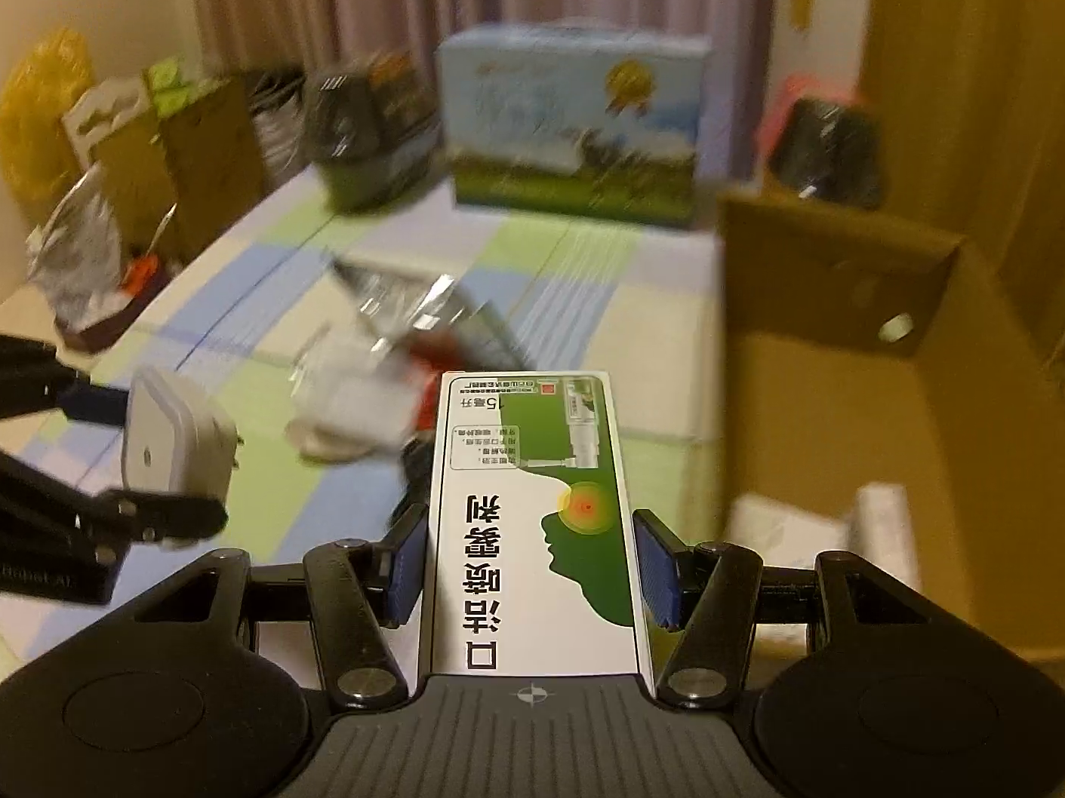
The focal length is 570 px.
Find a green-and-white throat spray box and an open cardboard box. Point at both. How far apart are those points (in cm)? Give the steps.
Green-and-white throat spray box: pixel (534, 528), depth: about 13.4 cm
Open cardboard box: pixel (873, 407), depth: about 39.8 cm
Offset across the image: about 27.7 cm
Depth offset = 39.8 - 13.4 = 26.4 cm
Total distance = sqrt(offset across the image^2 + depth offset^2) = sqrt(27.7^2 + 26.4^2) = 38.3 cm
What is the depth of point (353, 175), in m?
0.602
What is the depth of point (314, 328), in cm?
50.0
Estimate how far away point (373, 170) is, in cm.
61.0
